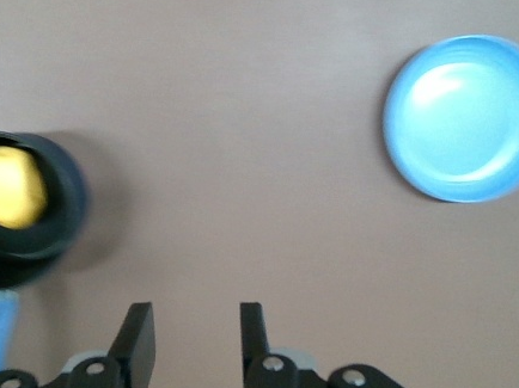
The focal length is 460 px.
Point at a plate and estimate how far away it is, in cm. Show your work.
Pixel: (471, 108)
Edge pixels: (470, 36), (470, 201)
Apparent span = 201 − 36 = 165 px
Real span ≈ 19.6 cm
Distance = focal length × real span / apparent span = 460 × 19.6 / 165 = 54.6 cm
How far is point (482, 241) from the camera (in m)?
0.576
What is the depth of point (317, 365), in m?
0.579
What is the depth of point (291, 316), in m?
0.579
